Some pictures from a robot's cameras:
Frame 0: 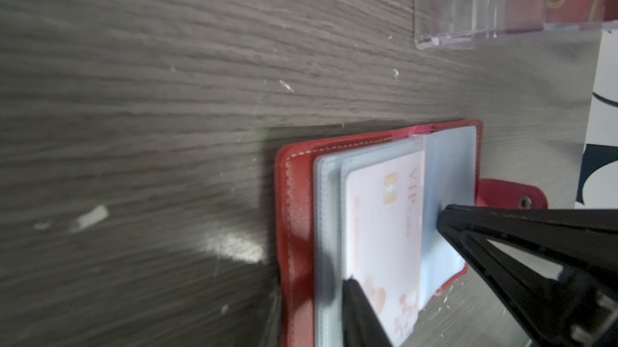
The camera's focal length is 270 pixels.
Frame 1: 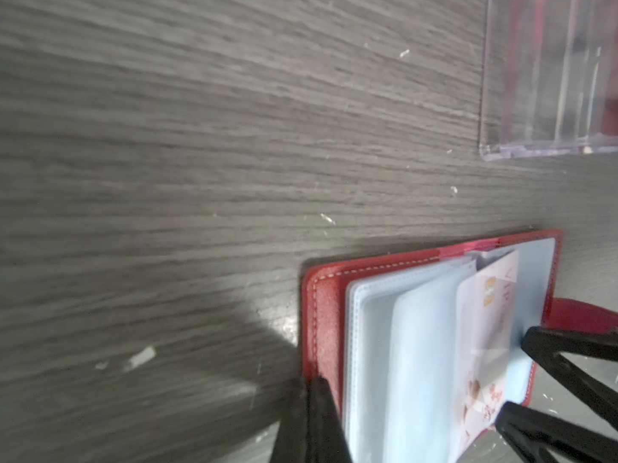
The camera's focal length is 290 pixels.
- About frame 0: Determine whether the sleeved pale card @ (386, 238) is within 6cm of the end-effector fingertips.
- Yes.
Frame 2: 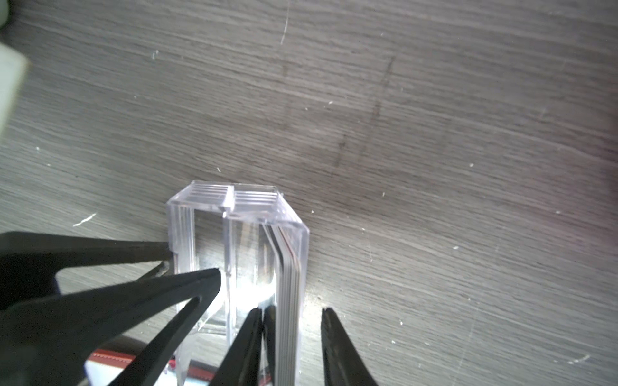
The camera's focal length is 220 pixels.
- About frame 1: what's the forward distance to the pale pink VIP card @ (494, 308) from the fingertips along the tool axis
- 4.3cm.
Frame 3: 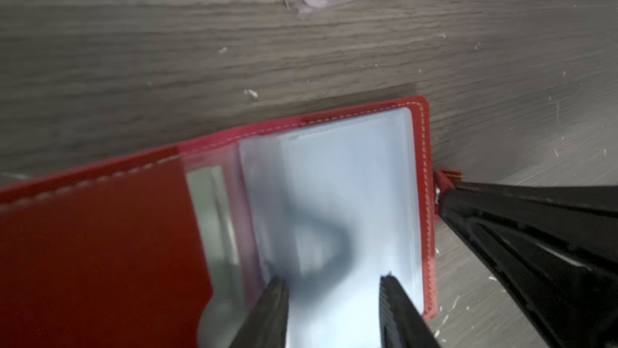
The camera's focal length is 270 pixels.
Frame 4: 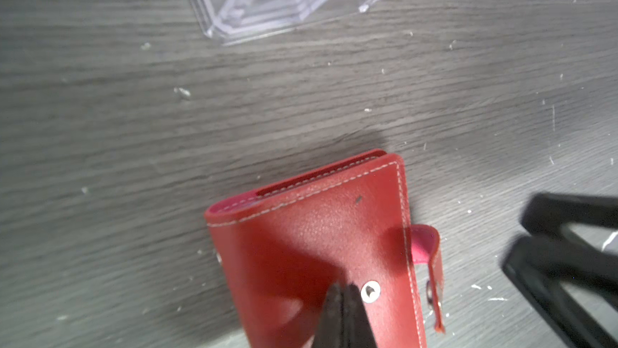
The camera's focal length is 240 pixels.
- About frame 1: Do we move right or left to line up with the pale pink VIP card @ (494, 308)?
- Right.
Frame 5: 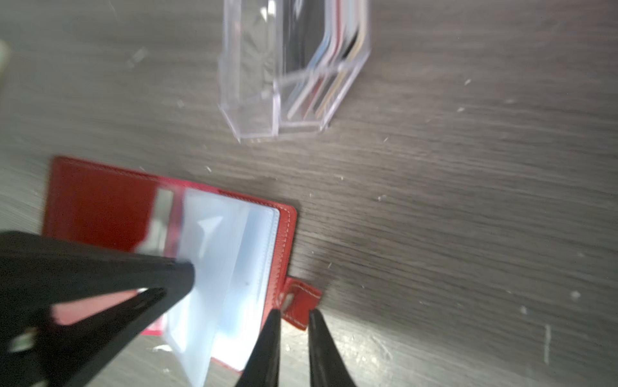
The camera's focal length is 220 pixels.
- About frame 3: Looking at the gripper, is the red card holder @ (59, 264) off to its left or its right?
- Left.
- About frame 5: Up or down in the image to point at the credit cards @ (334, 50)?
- Up.
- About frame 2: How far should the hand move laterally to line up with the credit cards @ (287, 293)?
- 0.3cm left.
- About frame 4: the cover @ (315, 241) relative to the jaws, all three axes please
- 0.7cm left, 3.0cm up, 0.0cm back.
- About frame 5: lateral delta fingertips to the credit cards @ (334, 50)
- 1.3cm right.
